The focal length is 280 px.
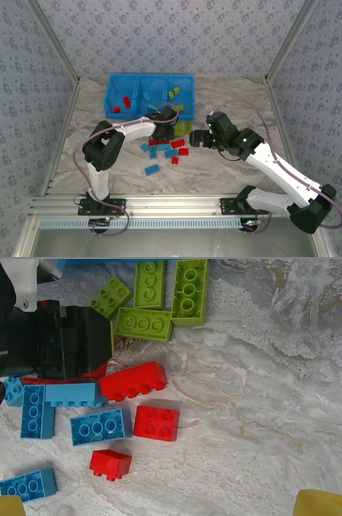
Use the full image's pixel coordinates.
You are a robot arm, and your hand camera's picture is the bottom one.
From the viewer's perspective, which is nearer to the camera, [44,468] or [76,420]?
[76,420]

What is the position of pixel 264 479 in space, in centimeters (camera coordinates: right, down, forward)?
(8.7, 8.6, 26.3)

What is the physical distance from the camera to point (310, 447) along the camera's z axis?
10.13 inches

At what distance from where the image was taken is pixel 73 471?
0.319 metres

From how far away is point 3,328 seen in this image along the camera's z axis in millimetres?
196

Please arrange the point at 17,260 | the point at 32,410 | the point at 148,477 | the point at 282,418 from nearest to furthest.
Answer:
the point at 17,260
the point at 282,418
the point at 148,477
the point at 32,410

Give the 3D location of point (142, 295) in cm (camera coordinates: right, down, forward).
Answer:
(-3.3, -10.3, 31.9)

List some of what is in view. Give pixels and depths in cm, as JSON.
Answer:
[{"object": "small red brick", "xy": [110, 463], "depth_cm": 27.4}, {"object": "square red brick", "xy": [156, 422], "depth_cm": 28.1}, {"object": "long red brick", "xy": [134, 381], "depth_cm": 28.1}]

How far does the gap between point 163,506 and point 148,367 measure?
14.3 cm

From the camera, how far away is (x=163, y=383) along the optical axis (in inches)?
11.41

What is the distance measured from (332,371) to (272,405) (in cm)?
6.0

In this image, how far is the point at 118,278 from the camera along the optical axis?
0.340 meters

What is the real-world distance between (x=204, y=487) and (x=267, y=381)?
0.120 meters

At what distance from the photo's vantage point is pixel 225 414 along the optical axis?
0.282 m

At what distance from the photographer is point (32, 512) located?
12.82 inches

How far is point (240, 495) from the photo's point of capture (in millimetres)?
267

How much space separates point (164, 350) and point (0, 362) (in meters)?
0.164

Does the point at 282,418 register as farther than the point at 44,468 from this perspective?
No
